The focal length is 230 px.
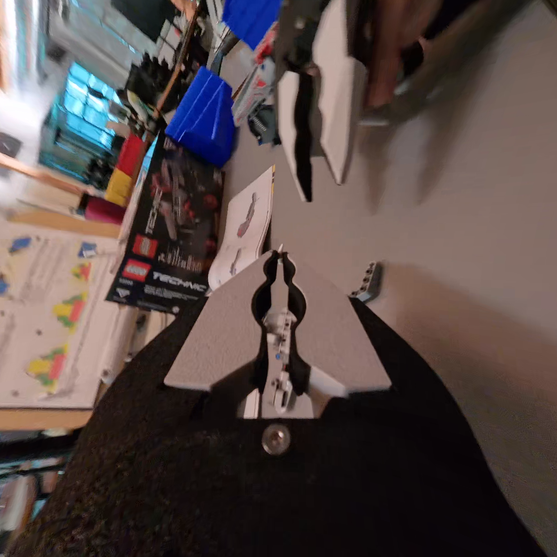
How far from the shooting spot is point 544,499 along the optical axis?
107mm

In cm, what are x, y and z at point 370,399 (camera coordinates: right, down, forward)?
(2.4, 3.2, 6.2)

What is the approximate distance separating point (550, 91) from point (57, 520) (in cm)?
28.8

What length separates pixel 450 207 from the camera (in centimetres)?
17.1

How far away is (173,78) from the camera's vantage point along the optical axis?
2478 mm

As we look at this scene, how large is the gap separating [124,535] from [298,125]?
0.217 m

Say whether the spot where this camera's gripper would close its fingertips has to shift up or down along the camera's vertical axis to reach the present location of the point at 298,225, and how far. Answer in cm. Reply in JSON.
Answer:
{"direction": "up", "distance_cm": 5.1}

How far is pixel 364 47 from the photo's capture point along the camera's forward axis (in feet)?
0.437

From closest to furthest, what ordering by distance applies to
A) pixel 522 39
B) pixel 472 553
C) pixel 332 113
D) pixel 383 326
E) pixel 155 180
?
pixel 472 553
pixel 383 326
pixel 332 113
pixel 522 39
pixel 155 180

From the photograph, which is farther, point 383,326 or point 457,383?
point 457,383

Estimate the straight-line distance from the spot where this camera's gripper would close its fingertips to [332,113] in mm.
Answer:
91

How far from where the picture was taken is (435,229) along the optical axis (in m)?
0.174

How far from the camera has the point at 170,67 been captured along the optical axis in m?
2.791

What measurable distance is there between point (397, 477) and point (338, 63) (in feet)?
0.606

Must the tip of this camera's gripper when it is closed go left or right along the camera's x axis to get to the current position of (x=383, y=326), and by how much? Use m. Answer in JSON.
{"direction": "right", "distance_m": 0.038}

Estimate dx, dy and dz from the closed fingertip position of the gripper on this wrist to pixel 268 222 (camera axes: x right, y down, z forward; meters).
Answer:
(-0.014, -0.064, 0.179)

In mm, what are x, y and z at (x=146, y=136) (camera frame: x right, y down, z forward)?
(-1111, -1199, 1974)

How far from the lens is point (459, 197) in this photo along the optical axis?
0.554 ft

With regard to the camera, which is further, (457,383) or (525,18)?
(525,18)

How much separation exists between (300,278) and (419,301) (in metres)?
0.111

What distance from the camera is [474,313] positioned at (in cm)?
14.4

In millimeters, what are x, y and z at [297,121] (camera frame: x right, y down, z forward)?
(15, -121, 180)

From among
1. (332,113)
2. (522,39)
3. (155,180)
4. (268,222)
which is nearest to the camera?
(332,113)

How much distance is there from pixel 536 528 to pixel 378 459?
0.138m

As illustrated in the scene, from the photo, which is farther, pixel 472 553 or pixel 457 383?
pixel 457 383

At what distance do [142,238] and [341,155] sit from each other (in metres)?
0.318

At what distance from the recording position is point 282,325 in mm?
244
